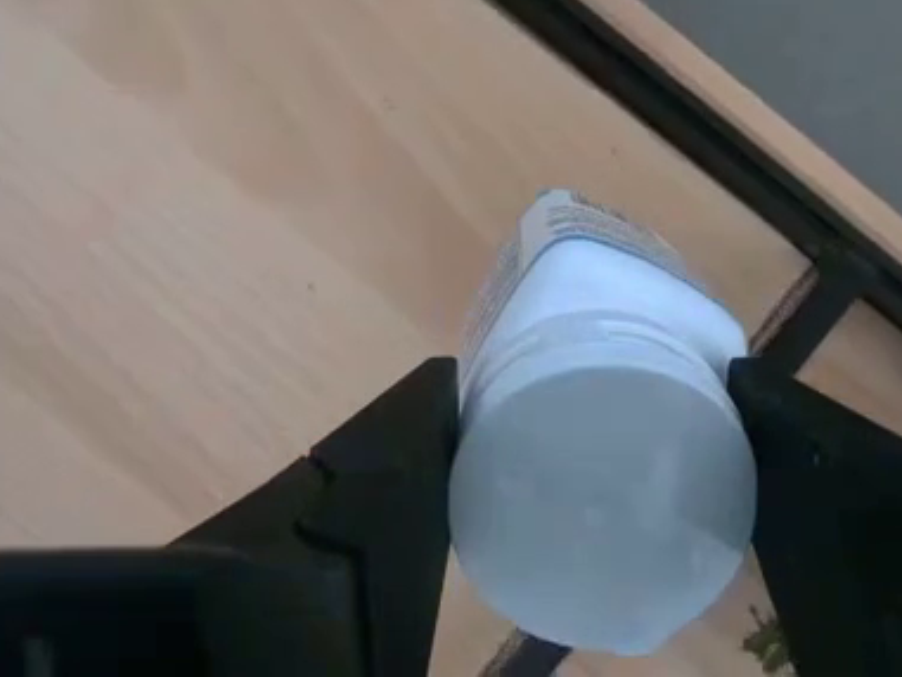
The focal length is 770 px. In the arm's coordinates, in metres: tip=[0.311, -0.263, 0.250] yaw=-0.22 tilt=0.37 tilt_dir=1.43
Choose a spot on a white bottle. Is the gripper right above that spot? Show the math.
White bottle: at (602, 446)
Going straight down, the gripper lands at: (602, 385)
Error right in the picture ≈ -0.001 m
Error up in the picture ≈ -0.003 m
Picture right, in the arm's axes = (cos(yaw), sin(yaw)) = (cos(-0.22), sin(-0.22)) = (0.976, -0.218)
Picture up, in the arm's axes = (-sin(yaw), cos(yaw)) = (0.218, 0.976)
Move = error right · picture right + error up · picture up = -0.001 · (0.976, -0.218) + (-0.003) · (0.218, 0.976) = (-0.002, -0.003) m
New position = tip + move = (0.311, -0.263) + (-0.002, -0.003) = (0.309, -0.266) m
Length of the move = √((-0.002)² + (-0.003)²) = 0.004 m
Lined up (within 0.02 m)? 0.004 < 0.02, so yes
